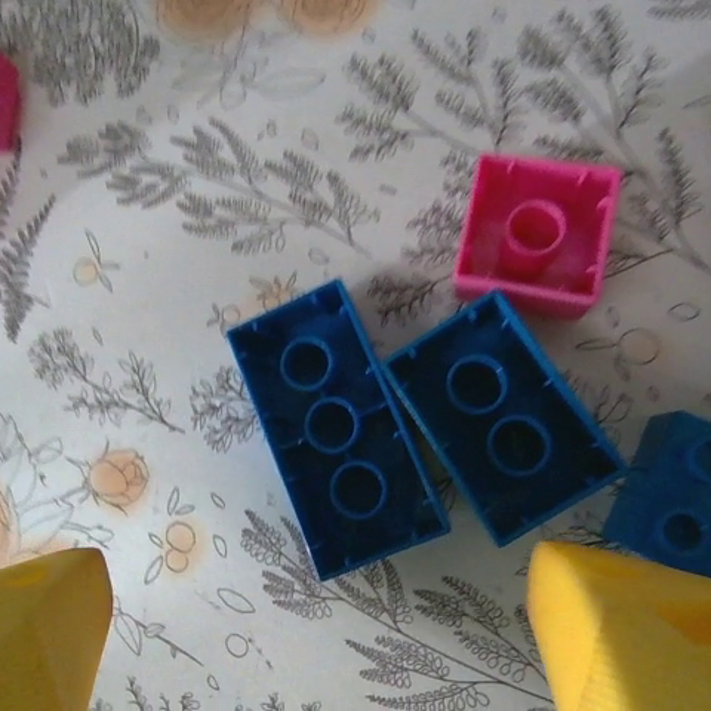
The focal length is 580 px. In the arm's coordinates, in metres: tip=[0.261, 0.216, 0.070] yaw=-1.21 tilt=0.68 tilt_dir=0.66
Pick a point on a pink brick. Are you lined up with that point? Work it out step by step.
Pink brick: pixel (539, 218)
Going straight down, the gripper lands at: (358, 547)
Offset right in the picture ≈ 0.045 m
Offset up in the picture ≈ 0.074 m
Picture right, in the arm's axes = (cos(yaw), sin(yaw)) = (cos(-1.21), sin(-1.21)) = (0.353, -0.936)
Picture up, in the arm's axes = (-sin(yaw), cos(yaw)) = (0.936, 0.353)
Move = offset right · picture right + offset up · picture up = 0.045 · (0.353, -0.936) + 0.074 · (0.936, 0.353) = (0.085, -0.016) m
Target = tip + move = (0.261, 0.216) + (0.085, -0.016) = (0.346, 0.200) m
Distance to move = √(0.085² + (-0.016)²) = 0.086 m
Lined up (within 0.02 m)? 0.086 ≥ 0.02, so no
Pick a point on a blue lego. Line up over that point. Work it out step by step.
Blue lego: pixel (362, 495)
Going straight down, the gripper lands at: (358, 547)
Offset right in the picture ≈ 0.001 m
Offset up in the picture ≈ 0.011 m
Picture right, in the arm's axes = (cos(yaw), sin(yaw)) = (cos(-1.21), sin(-1.21)) = (0.353, -0.936)
Picture up, in the arm's axes = (-sin(yaw), cos(yaw)) = (0.936, 0.353)
Move = offset right · picture right + offset up · picture up = 0.001 · (0.353, -0.936) + 0.011 · (0.936, 0.353) = (0.011, 0.003) m
Target = tip + move = (0.261, 0.216) + (0.011, 0.003) = (0.272, 0.219) m
Distance to move = √(0.011² + 0.003²) = 0.011 m
Lined up before the move (within 0.02 m)? 0.011 < 0.02, so yes
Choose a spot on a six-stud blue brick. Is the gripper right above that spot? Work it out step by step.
Six-stud blue brick: pixel (698, 507)
Going straight down, the gripper lands at: (358, 547)
Offset right in the picture ≈ 0.070 m
Offset up in the picture ≈ 0.009 m
Picture right, in the arm's axes = (cos(yaw), sin(yaw)) = (cos(-1.21), sin(-1.21)) = (0.353, -0.936)
Picture up, in the arm's axes = (-sin(yaw), cos(yaw)) = (0.936, 0.353)
Move = offset right · picture right + offset up · picture up = 0.070 · (0.353, -0.936) + 0.009 · (0.936, 0.353) = (0.033, -0.062) m
Target = tip + move = (0.261, 0.216) + (0.033, -0.062) = (0.294, 0.154) m
Distance to move = √(0.033² + (-0.062)²) = 0.070 m
Lined up (within 0.02 m)? 0.070 ≥ 0.02, so no
